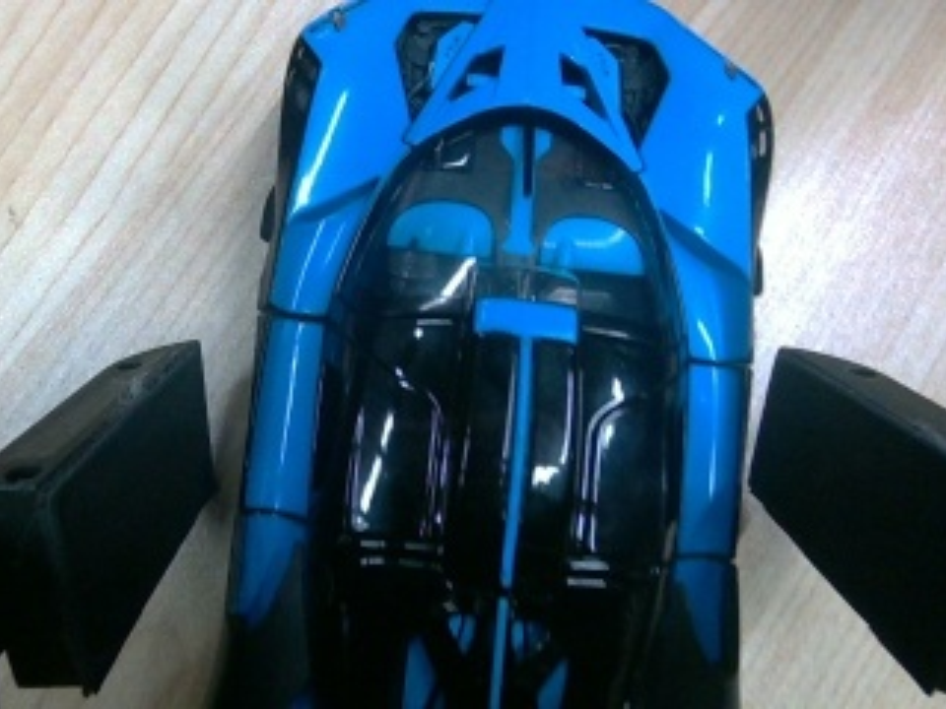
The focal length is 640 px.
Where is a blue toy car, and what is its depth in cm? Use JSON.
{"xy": [489, 503], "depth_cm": 6.4}
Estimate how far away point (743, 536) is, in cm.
10.4
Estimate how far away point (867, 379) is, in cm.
7.6
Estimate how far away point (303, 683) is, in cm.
6.6
